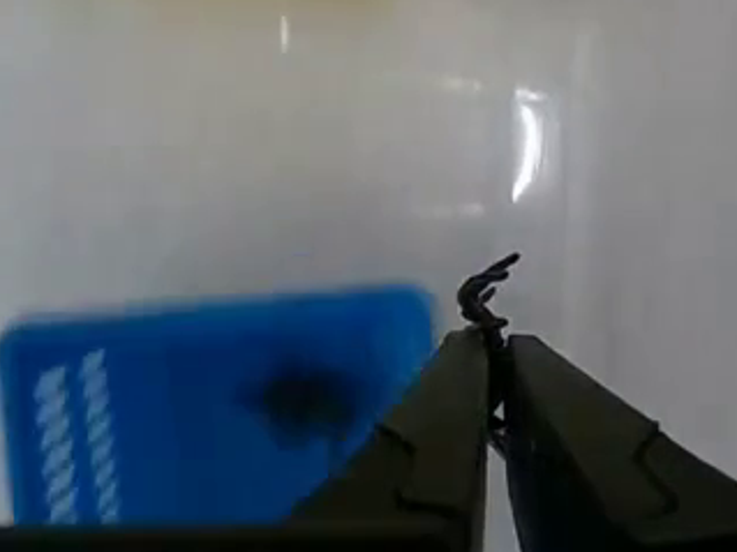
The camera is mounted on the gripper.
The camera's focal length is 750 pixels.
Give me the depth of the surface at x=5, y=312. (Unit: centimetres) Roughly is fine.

26 cm

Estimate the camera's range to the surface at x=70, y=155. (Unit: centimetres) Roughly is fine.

25 cm

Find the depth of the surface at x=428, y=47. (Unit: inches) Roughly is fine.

10 in

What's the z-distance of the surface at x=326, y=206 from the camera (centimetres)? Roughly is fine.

26 cm

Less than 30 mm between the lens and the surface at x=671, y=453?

no

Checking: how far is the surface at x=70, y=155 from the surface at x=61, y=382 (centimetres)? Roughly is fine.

8 cm

